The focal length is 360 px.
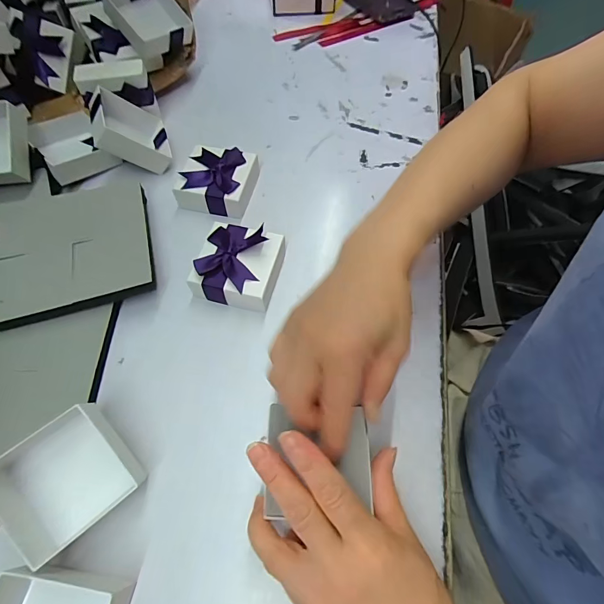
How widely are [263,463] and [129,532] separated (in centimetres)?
12.0

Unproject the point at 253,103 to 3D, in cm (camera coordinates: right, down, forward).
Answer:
(-6.4, -25.9, 46.7)

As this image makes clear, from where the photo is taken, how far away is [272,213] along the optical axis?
0.38 m

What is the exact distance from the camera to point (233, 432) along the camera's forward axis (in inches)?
10.77

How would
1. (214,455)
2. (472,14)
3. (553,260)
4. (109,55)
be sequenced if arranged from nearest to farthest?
(214,455) < (109,55) < (553,260) < (472,14)

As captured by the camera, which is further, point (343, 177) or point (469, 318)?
point (469, 318)

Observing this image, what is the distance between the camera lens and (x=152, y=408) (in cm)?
27.6

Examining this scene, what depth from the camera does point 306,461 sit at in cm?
19.1

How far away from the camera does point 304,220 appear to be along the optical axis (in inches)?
14.79

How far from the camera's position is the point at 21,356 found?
0.28m

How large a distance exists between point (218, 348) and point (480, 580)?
10.88 inches

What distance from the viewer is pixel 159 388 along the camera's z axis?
0.933 ft

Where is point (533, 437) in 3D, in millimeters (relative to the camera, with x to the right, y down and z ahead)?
(136, 80, 210)

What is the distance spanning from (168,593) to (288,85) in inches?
21.61

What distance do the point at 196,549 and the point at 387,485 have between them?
134 mm

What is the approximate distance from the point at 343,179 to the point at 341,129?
0.09m

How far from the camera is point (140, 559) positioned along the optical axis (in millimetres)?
234

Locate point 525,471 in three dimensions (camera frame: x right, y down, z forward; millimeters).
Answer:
(136, 103, 217)

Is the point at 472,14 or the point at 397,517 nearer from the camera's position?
the point at 397,517

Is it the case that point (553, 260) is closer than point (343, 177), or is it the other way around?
point (343, 177)

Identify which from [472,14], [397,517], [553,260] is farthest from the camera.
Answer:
[472,14]

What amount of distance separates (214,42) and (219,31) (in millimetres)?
38

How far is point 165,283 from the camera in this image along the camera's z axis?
1.100 feet
